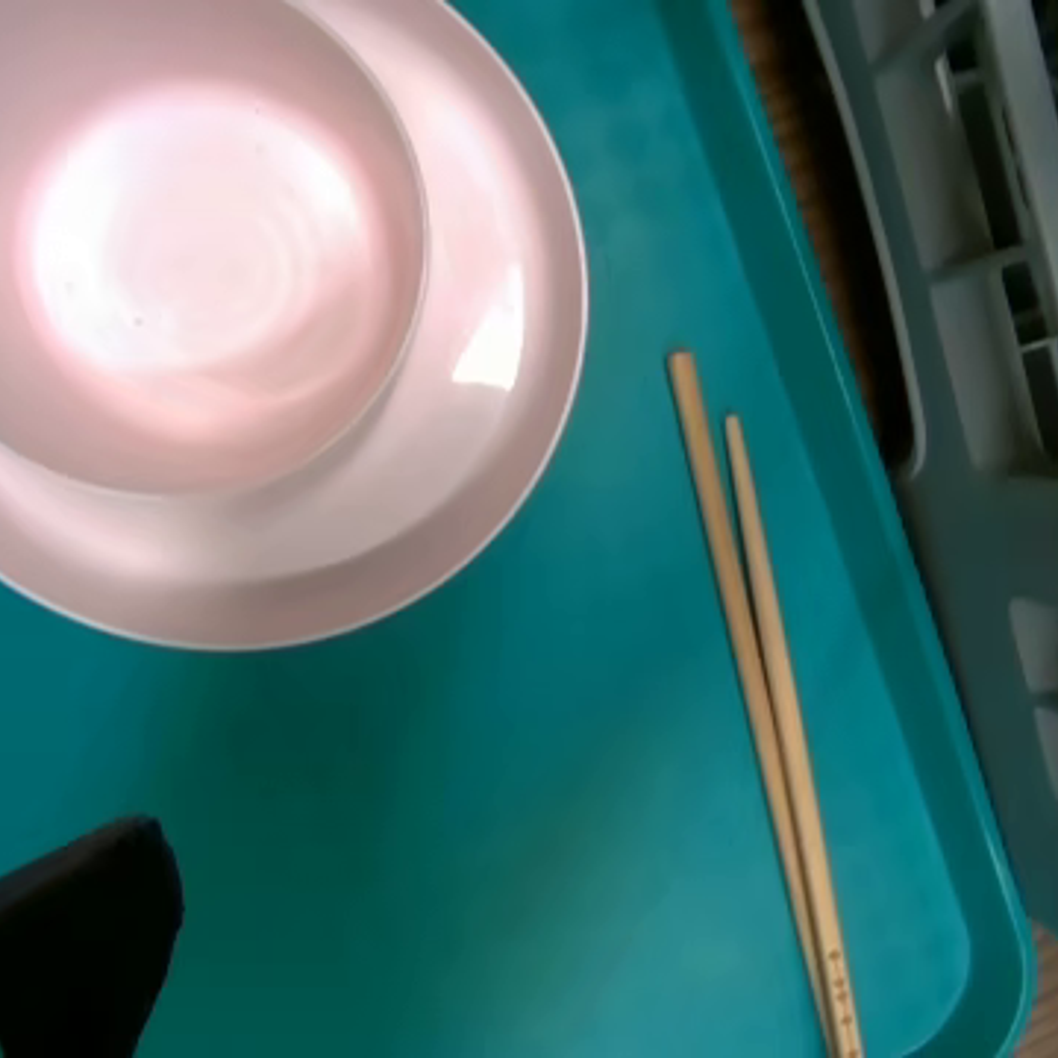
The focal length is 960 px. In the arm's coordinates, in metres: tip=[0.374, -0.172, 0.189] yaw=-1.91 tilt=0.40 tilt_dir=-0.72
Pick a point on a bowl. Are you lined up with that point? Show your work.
Bowl: pixel (151, 218)
Where the gripper would land: (530, 590)
Offset right in the picture ~ -0.100 m
Offset up in the picture ~ 0.101 m
Picture right, in the arm's axes = (cos(yaw), sin(yaw)) = (cos(-1.91), sin(-1.91)) = (-0.333, -0.943)
Picture up, in the arm's axes = (-sin(yaw), cos(yaw)) = (0.943, -0.333)
Move = offset right * picture right + offset up * picture up = -0.100 * (-0.333, -0.943) + 0.101 * (0.943, -0.333) = (0.129, 0.061) m
Target = tip + move = (0.374, -0.172) + (0.129, 0.061) = (0.503, -0.111) m
Length of the move = sqrt(0.129**2 + 0.061**2) = 0.143 m
Lined up (within 0.02 m)? 0.143 >= 0.02, so no
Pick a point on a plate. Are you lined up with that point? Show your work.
Plate: pixel (257, 571)
Where the gripper would land: (530, 590)
Offset right in the picture ~ -0.077 m
Offset up in the picture ~ 0.007 m
Picture right, in the arm's axes = (cos(yaw), sin(yaw)) = (cos(-1.91), sin(-1.91)) = (-0.333, -0.943)
Picture up, in the arm's axes = (-sin(yaw), cos(yaw)) = (0.943, -0.333)
Move = offset right * picture right + offset up * picture up = -0.077 * (-0.333, -0.943) + 0.007 * (0.943, -0.333) = (0.032, 0.070) m
Target = tip + move = (0.374, -0.172) + (0.032, 0.070) = (0.406, -0.102) m
Length of the move = sqrt(0.032**2 + 0.070**2) = 0.077 m
Lined up (within 0.02 m)? 0.077 >= 0.02, so no
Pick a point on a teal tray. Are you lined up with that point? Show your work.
Teal tray: pixel (451, 792)
Where the gripper would land: (530, 590)
Offset right in the picture ~ -0.024 m
Offset up in the picture ~ -0.061 m
Picture right, in the arm's axes = (cos(yaw), sin(yaw)) = (cos(-1.91), sin(-1.91)) = (-0.333, -0.943)
Picture up, in the arm's axes = (-sin(yaw), cos(yaw)) = (0.943, -0.333)
Move = offset right * picture right + offset up * picture up = -0.024 * (-0.333, -0.943) + (-0.061) * (0.943, -0.333) = (-0.050, 0.043) m
Target = tip + move = (0.374, -0.172) + (-0.050, 0.043) = (0.324, -0.129) m
Length of the move = sqrt((-0.050)**2 + 0.043**2) = 0.066 m
Lined up (within 0.02 m)? 0.066 >= 0.02, so no
